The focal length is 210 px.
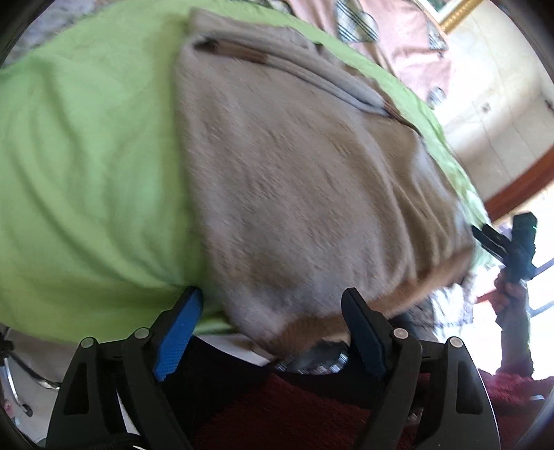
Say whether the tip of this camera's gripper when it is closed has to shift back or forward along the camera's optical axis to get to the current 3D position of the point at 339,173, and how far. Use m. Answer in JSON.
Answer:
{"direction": "forward", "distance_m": 0.037}

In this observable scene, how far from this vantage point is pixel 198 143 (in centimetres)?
12.7

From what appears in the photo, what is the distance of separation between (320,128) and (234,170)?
11.1 cm

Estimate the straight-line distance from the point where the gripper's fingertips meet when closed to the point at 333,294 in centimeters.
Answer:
4.2

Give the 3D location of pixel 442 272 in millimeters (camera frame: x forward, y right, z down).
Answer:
(198, 211, 50)

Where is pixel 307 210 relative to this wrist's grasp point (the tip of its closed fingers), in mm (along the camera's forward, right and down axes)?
(12, 24, -49)

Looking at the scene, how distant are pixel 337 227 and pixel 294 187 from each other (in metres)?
0.042

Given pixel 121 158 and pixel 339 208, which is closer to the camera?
pixel 121 158

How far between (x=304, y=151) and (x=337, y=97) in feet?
0.667

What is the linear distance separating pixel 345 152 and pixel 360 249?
0.096m

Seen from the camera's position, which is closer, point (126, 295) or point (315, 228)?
point (126, 295)

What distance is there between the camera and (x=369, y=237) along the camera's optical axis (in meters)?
0.156

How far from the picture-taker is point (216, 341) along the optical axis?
121mm

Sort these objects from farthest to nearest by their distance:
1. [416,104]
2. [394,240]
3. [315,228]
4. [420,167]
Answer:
[416,104], [420,167], [394,240], [315,228]

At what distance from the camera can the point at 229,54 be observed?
18.6 centimetres

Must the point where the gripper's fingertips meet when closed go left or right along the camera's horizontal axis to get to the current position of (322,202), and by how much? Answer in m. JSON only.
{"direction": "right", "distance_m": 0.037}

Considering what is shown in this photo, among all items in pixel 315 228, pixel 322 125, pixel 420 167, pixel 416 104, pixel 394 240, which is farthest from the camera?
pixel 416 104

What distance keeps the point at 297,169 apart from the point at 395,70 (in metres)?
0.828

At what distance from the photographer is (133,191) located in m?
0.098

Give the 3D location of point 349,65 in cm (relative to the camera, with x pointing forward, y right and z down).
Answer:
(40.8, 20.3, -44.0)

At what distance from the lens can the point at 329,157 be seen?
171 millimetres

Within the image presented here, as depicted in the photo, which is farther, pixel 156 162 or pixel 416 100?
pixel 416 100

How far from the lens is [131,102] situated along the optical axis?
11.2 centimetres

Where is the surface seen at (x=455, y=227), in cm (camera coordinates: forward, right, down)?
(23.2, 27.5, -0.6)

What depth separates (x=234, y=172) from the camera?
131 millimetres

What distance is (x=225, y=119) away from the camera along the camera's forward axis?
0.137m

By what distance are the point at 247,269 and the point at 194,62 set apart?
20.9 cm
